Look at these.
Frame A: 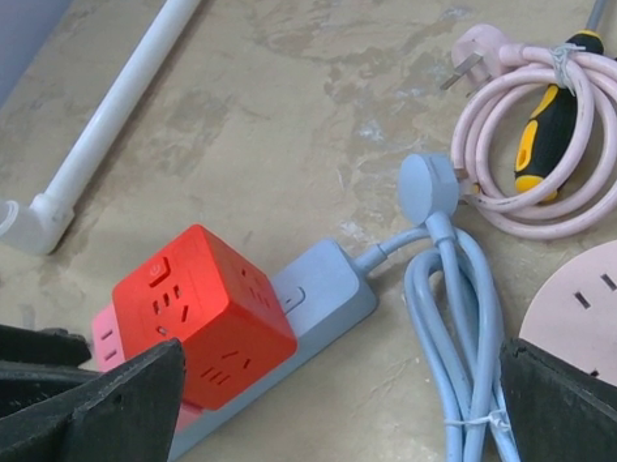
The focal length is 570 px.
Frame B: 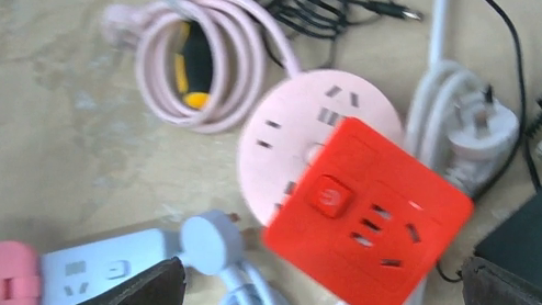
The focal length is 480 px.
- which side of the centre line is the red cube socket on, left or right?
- right
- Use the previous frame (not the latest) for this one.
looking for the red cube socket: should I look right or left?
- left
